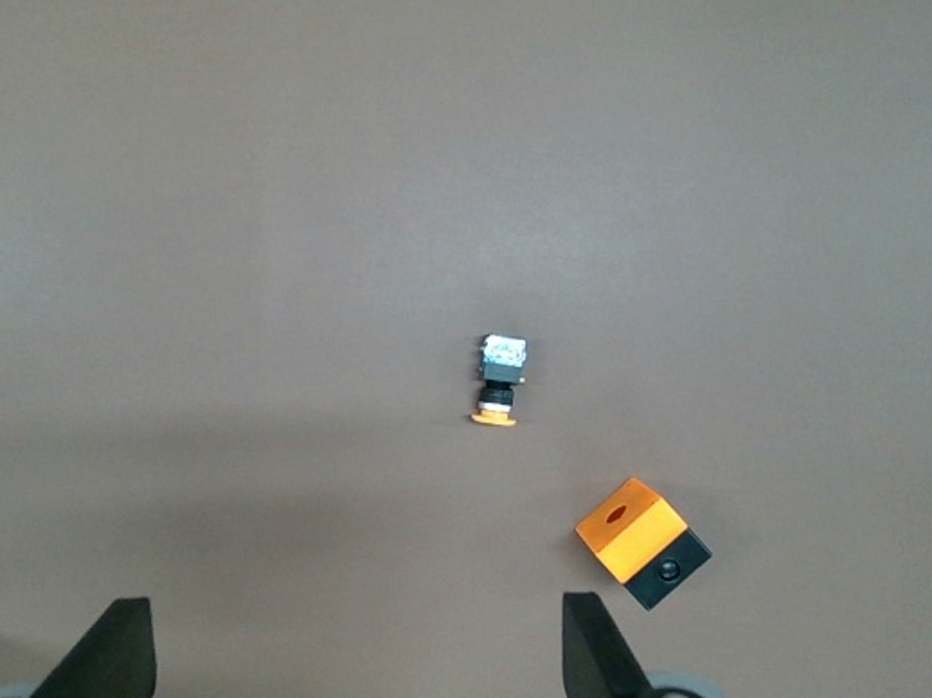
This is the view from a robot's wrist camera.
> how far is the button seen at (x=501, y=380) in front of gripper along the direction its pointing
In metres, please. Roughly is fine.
About 0.43 metres.
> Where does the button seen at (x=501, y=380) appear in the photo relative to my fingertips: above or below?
Above.
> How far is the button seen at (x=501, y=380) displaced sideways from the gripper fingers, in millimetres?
98 millimetres to the right.
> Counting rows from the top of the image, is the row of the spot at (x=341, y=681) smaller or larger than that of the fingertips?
Larger.
